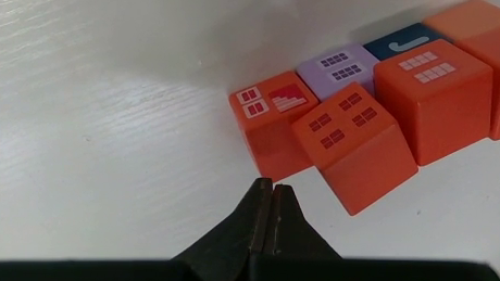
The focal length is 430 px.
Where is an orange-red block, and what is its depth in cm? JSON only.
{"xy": [472, 18], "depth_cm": 17.9}
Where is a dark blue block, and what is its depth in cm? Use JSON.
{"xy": [416, 35], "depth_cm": 18.0}
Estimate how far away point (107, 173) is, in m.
0.178
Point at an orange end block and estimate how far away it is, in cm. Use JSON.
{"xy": [266, 106], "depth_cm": 16.2}
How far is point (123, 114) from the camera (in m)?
0.166
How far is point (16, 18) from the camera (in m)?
0.136
